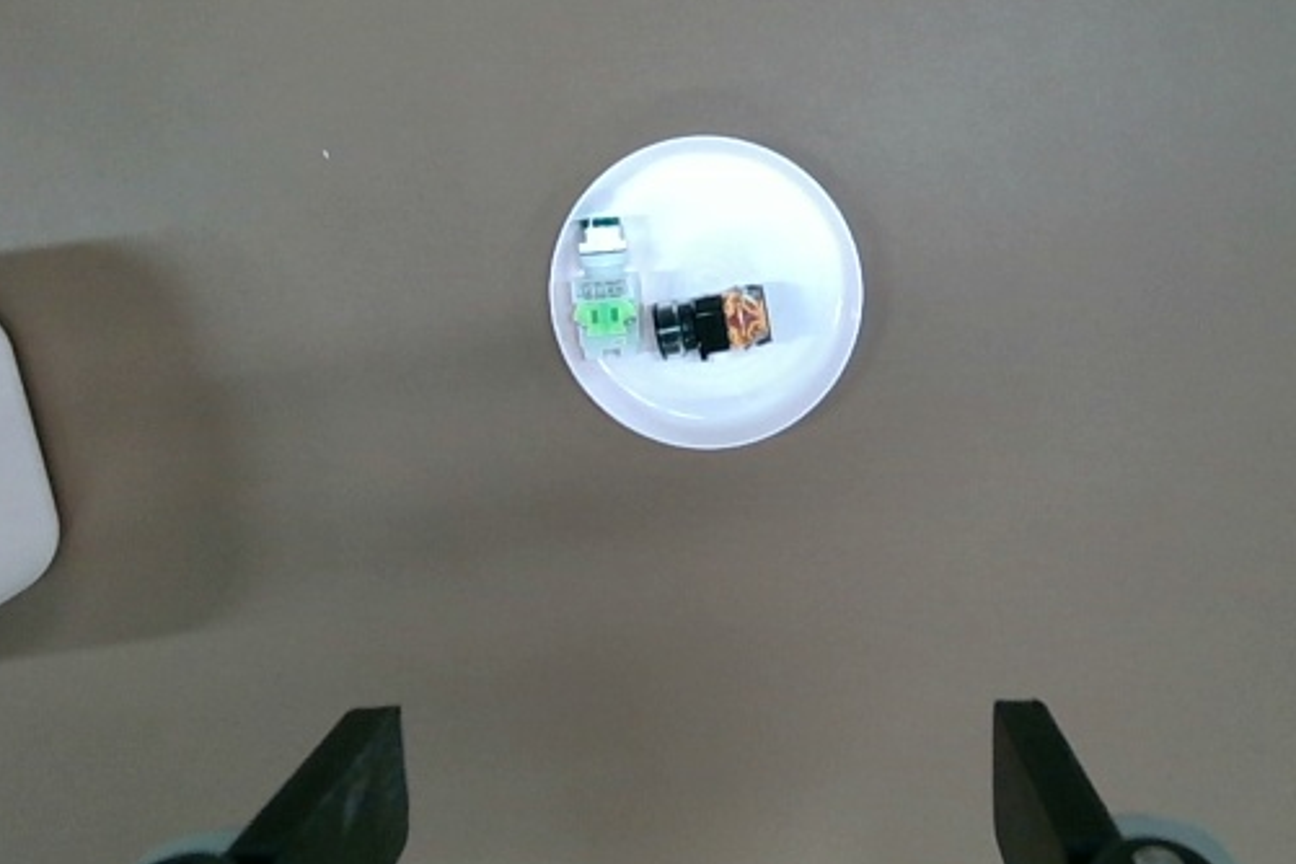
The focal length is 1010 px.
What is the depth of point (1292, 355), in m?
0.60
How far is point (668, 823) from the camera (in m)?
0.66
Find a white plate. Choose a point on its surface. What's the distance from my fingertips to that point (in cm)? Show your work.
Where the fingertips would meet: pixel (698, 723), depth ≈ 16.4 cm
White plate: pixel (720, 213), depth ≈ 59.5 cm
Forward = object depth − fingertip depth = 59.5 − 16.4 = 43.1 cm
Right of the fingertips ≈ -1.5 cm
Down from the fingertips ≈ -14.6 cm
Straight-line distance = √(forward² + right² + down²) = √(43.1² + (-1.5)² + (-14.6)²) = 45.5 cm
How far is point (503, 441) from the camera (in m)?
0.62
